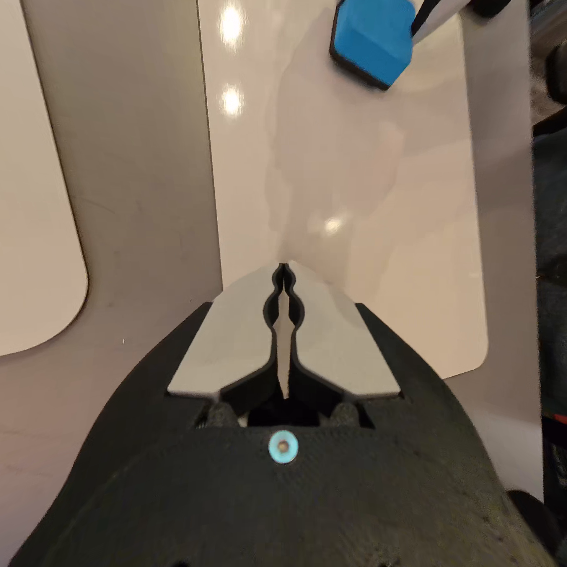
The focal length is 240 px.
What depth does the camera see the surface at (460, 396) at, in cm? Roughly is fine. ~20 centimeters
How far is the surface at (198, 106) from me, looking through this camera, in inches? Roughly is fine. ~5 inches
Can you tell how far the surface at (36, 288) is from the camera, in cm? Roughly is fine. ~11 centimeters
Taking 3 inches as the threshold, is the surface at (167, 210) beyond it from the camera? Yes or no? Yes
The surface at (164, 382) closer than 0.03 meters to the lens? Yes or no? No
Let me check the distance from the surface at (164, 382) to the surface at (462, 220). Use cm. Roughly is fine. ~25 centimeters
